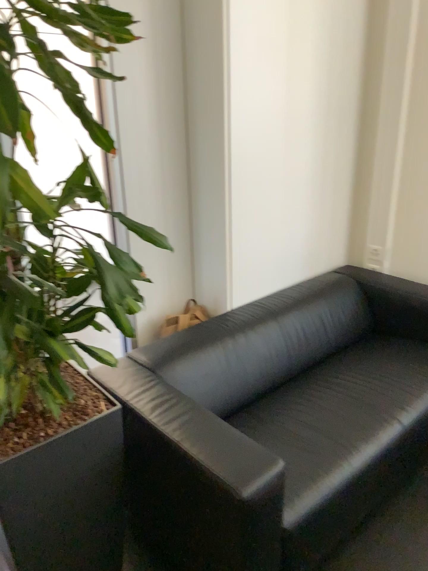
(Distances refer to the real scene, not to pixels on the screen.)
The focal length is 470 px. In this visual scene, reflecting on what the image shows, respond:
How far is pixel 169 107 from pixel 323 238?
4.03 ft

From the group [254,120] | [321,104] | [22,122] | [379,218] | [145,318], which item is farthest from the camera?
[379,218]

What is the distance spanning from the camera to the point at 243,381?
81.3 inches

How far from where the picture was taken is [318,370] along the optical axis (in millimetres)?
2232

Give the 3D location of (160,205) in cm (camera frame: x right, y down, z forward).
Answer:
(-25, -35, 224)

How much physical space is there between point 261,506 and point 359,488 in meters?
0.70

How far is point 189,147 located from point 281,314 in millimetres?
910

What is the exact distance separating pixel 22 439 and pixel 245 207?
4.67 feet

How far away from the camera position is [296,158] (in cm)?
247

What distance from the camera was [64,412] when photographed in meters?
1.39

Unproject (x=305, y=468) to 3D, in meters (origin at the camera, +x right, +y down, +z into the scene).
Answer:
(0.31, 0.64, 1.61)

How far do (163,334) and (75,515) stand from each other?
824mm

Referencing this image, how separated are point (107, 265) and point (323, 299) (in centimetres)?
154

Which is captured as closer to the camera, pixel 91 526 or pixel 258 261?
pixel 91 526

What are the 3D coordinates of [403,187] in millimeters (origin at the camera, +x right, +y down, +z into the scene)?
(1018, -491, 2527)

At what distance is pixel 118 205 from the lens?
6.68 feet

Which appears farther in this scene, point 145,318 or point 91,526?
point 145,318

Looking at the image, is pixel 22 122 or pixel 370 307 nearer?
pixel 22 122

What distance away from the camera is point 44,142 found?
3.78 m

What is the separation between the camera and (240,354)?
2078 millimetres

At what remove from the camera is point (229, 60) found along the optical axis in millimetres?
1986

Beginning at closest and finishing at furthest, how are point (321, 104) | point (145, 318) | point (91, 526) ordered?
point (91, 526) < point (145, 318) < point (321, 104)

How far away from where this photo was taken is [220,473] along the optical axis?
1.29m
